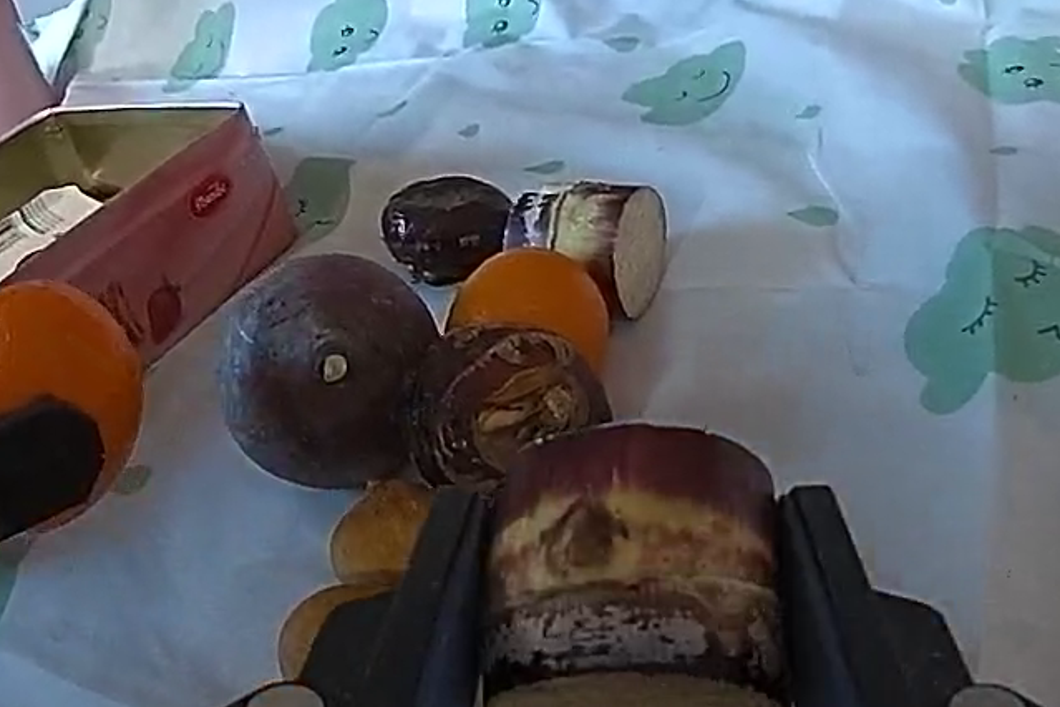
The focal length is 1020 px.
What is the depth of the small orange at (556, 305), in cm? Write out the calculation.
True span ≈ 3.3 cm
Edges: (465, 279), (608, 321)
Span in pixels = √((608 − 465)² + (321 − 279)²) = 149 px
Depth = focal length × true span / span in pixels = 1020 × 3.3 / 149 = 22.6 cm
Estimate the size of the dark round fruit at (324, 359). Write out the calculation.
True span ≈ 4.9 cm
Edges: (295, 482), (349, 256)
Span in pixels = √((349 − 295)² + (482 − 256)²) = 232 px
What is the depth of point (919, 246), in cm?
25.0
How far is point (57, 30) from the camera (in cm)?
60.4
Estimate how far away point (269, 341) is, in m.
0.196
